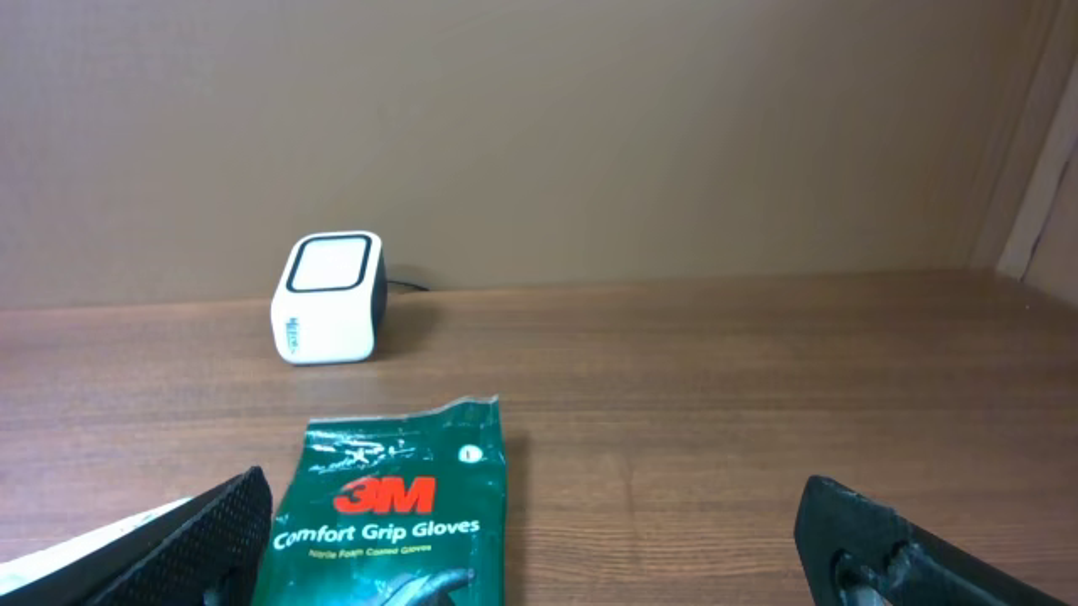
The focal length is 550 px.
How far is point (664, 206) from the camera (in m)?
0.598
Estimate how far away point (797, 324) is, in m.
0.529
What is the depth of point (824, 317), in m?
0.538
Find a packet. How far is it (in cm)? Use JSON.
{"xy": [388, 536], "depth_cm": 29.4}
